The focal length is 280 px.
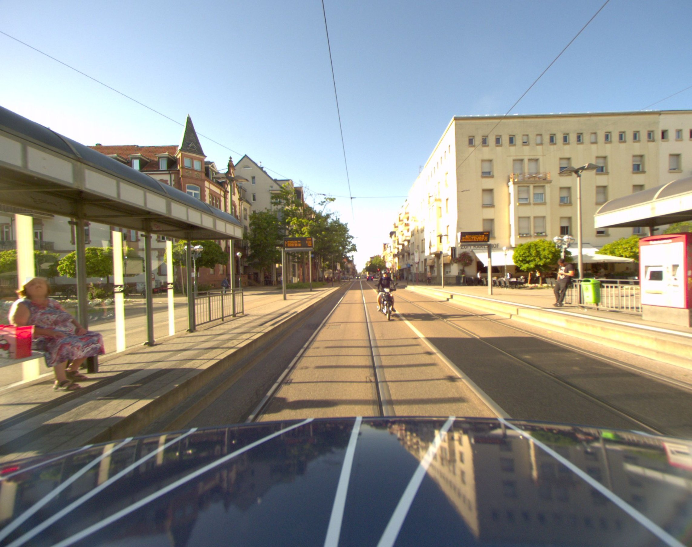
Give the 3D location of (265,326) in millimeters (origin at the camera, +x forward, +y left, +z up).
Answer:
(7655, 2177, -1462)

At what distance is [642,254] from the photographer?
601cm

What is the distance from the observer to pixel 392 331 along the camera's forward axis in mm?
7822

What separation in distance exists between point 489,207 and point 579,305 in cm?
2401

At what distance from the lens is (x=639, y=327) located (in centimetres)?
584

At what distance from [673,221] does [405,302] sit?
11074mm

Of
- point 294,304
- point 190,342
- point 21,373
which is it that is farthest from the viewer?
point 294,304

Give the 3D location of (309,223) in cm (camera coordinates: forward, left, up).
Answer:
(2912, 369, 523)

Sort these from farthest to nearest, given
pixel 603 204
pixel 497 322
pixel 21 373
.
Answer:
pixel 603 204 > pixel 497 322 > pixel 21 373

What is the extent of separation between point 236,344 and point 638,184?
42936 mm

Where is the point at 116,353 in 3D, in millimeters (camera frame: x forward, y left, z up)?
(4930, 3928, -1381)

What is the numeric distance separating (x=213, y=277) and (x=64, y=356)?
113 ft

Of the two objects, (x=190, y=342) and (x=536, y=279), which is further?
(x=536, y=279)

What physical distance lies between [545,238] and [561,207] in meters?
8.80

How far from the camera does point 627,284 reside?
22.7ft

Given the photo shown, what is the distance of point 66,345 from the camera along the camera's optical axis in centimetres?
362

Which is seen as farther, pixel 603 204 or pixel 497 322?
pixel 603 204

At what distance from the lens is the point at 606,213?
616 cm

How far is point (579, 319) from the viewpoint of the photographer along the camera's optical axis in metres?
6.86

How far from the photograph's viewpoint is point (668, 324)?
5594mm

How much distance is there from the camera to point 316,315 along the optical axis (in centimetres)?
1165

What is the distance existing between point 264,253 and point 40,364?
128 ft

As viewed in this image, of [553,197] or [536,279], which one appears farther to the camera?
[553,197]
